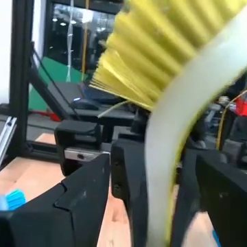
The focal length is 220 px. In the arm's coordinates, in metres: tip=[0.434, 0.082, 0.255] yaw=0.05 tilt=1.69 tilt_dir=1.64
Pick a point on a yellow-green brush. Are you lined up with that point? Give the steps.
Yellow-green brush: pixel (186, 103)
Where the gripper would land, going straight down: (155, 168)
Gap right in the image: about 0.005 m
Gap up in the image: about -0.011 m (measured in the arm's xy plane; from this camera angle, the point appears above the landing spot)
Image right, in the arm's axes = (cos(yaw), sin(yaw)) = (cos(0.05), sin(0.05)) = (0.999, 0.050)
Image up, in the arm's axes = (-sin(yaw), cos(yaw)) = (-0.050, 0.999)
Move = gap right * image right + gap up * image up = 0.005 * (0.999, 0.050) + (-0.011) * (-0.050, 0.999) = (0.006, -0.011) m
Goal = tip + move = (0.434, 0.082) + (0.006, -0.011) = (0.440, 0.071) m
Length of the move = sqrt(0.006^2 + (-0.011)^2) = 0.013 m
Lined up (within 0.02 m)? 0.013 < 0.02, so yes
